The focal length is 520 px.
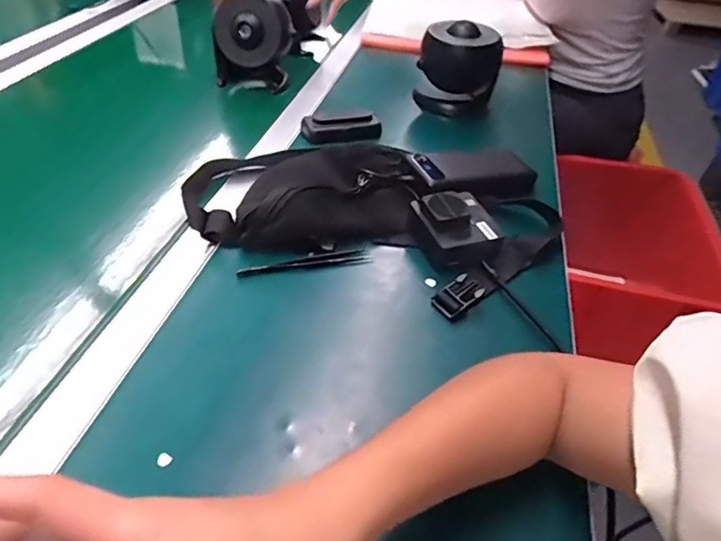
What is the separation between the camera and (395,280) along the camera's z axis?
0.497 metres

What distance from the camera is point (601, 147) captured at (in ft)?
3.815

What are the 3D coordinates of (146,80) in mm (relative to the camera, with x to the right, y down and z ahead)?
(-534, -473, 1264)

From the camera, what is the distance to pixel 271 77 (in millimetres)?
811

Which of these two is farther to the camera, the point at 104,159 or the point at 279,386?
the point at 104,159

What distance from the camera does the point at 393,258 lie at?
20.57 inches

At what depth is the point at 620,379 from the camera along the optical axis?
1.056ft

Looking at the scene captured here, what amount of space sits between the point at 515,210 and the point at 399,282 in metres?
0.183

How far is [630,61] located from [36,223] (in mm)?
1589

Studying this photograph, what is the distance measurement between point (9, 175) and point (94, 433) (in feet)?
4.338

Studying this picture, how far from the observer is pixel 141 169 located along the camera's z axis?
1448 mm

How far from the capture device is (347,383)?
408mm

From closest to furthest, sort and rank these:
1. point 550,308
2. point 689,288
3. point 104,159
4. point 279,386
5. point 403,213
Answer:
point 279,386
point 550,308
point 403,213
point 689,288
point 104,159

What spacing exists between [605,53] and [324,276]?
952 millimetres

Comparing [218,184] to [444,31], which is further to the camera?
[444,31]

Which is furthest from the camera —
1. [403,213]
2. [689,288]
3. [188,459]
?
[689,288]

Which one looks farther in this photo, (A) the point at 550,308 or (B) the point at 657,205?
(B) the point at 657,205

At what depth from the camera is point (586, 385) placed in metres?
0.322

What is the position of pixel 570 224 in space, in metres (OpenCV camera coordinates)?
(0.485, -0.107, 1.195)

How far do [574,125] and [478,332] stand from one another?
85.1cm

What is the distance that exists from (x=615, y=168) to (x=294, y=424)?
92.5 centimetres

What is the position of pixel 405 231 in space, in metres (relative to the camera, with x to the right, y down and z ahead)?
(0.047, -0.042, 0.547)

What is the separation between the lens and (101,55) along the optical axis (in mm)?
1230
